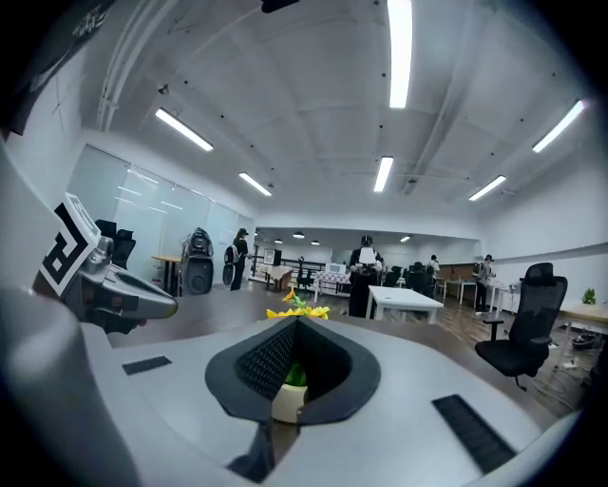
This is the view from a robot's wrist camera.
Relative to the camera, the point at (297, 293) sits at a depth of 3.88 m.
